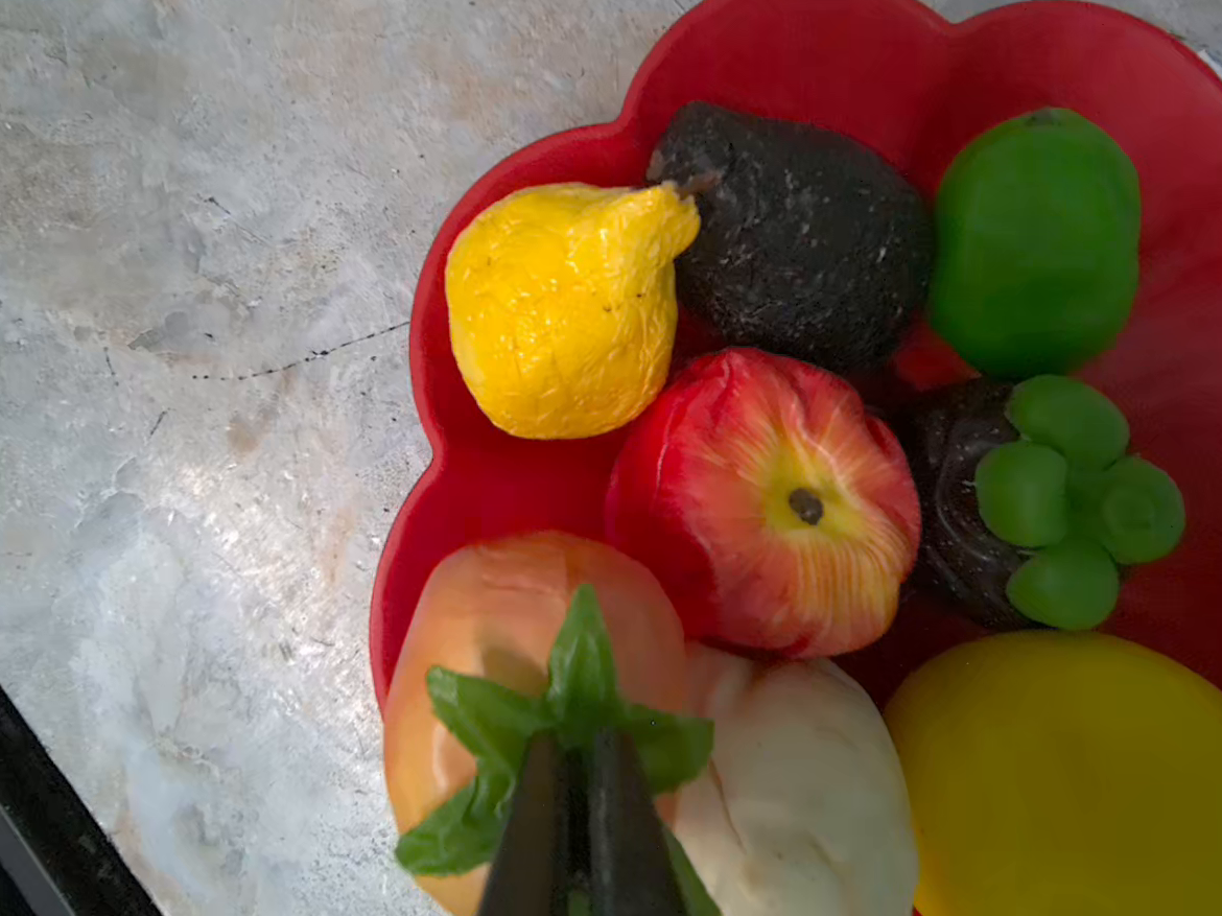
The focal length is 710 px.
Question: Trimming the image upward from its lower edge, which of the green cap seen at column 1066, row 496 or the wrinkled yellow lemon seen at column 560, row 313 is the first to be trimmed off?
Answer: the green cap

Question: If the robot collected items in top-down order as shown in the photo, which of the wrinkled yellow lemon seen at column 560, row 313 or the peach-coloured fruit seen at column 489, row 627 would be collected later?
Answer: the peach-coloured fruit

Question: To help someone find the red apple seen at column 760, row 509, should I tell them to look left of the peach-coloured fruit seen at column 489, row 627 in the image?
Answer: no

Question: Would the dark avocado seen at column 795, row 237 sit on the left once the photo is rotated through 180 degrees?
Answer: yes

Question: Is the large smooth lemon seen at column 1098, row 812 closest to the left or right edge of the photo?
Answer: right

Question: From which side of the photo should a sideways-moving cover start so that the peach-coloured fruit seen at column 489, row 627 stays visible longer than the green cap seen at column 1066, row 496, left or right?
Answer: right

